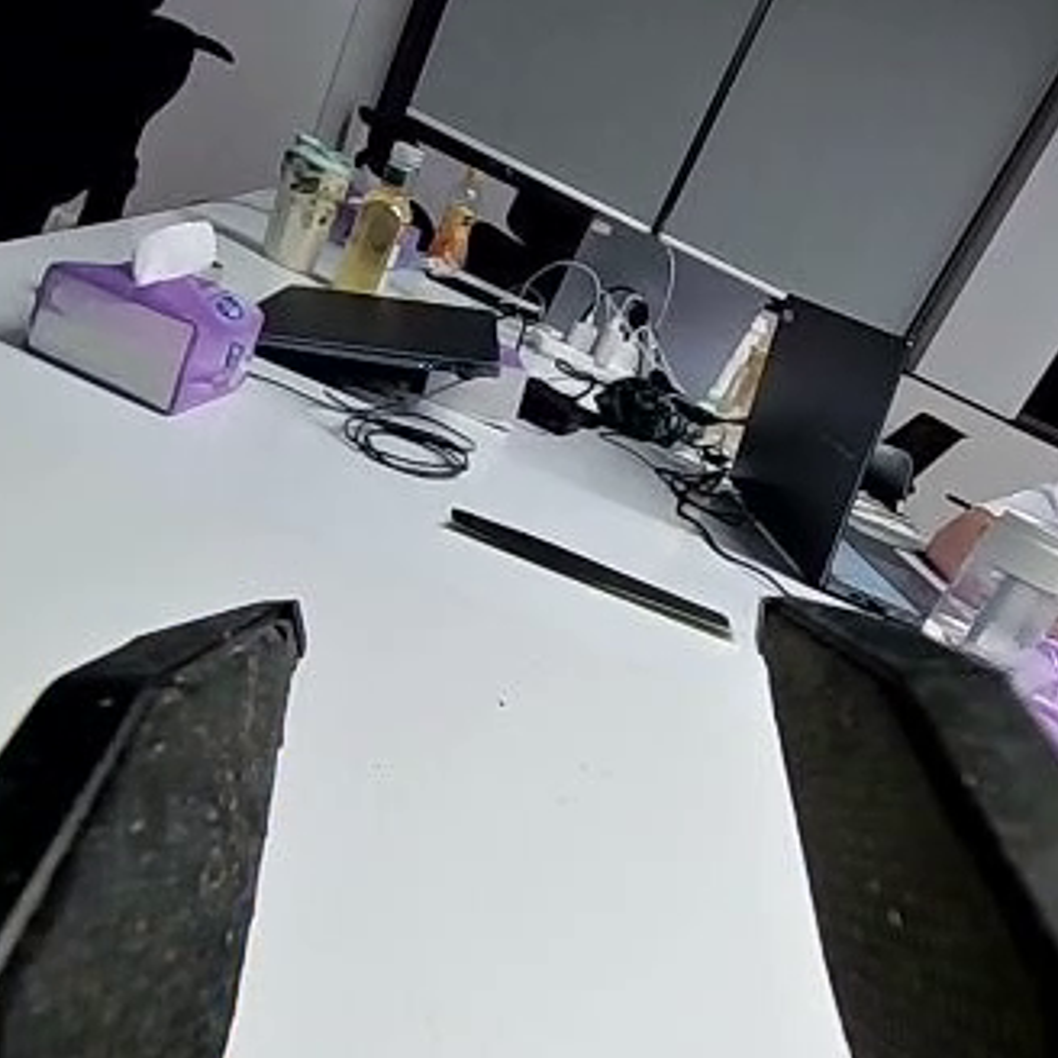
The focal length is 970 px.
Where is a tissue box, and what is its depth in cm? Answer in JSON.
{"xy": [172, 340], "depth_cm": 55.4}
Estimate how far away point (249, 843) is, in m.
0.090
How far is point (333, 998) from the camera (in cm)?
25.7
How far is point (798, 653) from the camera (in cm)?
9.0
